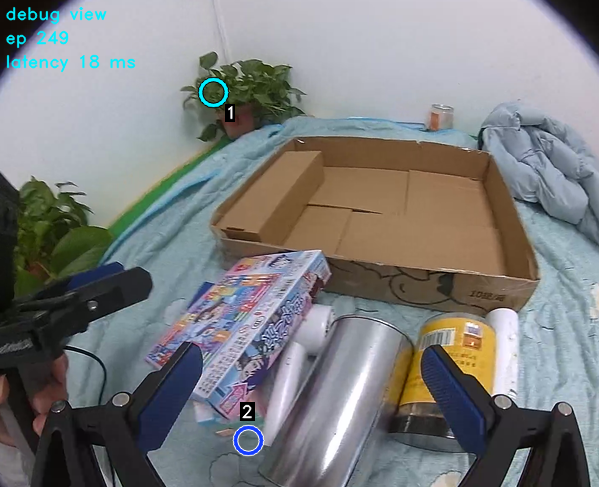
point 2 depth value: 193 mm.
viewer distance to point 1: 792 mm.
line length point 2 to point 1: 989 mm.
